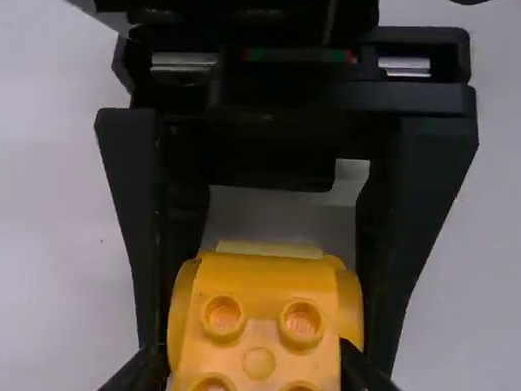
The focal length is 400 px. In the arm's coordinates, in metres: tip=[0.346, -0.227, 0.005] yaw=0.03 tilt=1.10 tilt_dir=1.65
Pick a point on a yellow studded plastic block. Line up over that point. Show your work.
Yellow studded plastic block: pixel (258, 321)
Spot straight below the gripper: (245, 362)
Offset right in the picture ≈ 0.004 m
Offset up in the picture ≈ 0.005 m
Picture right, in the arm's axes = (cos(yaw), sin(yaw)) = (cos(0.03), sin(0.03)) = (1.000, 0.030)
Picture up, in the arm's axes = (-sin(yaw), cos(yaw)) = (-0.030, 1.000)
Move = offset right · picture right + offset up · picture up = 0.004 · (1.000, 0.030) + 0.005 · (-0.030, 1.000) = (0.004, 0.005) m
Target = tip + move = (0.346, -0.227) + (0.004, 0.005) = (0.350, -0.222) m
Length of the move = √(0.004² + 0.005²) = 0.006 m
Lined up before moving (within 0.02 m)? 0.006 < 0.02, so yes
